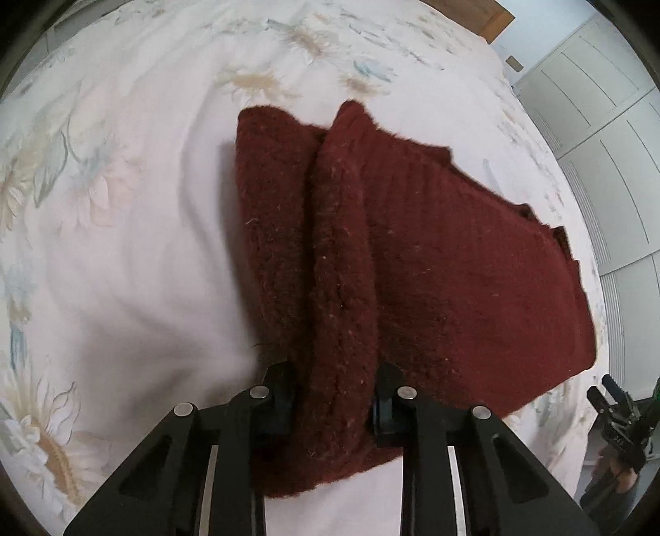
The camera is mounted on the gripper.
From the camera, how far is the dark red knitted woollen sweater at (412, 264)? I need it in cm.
14.3 centimetres.
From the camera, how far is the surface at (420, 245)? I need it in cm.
14.8 centimetres.
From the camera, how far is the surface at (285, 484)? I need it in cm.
7.3 centimetres.
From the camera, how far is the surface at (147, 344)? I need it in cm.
9.9 centimetres.
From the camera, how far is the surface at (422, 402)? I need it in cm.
7.2 centimetres.
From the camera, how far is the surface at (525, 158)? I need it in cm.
40.1 centimetres.
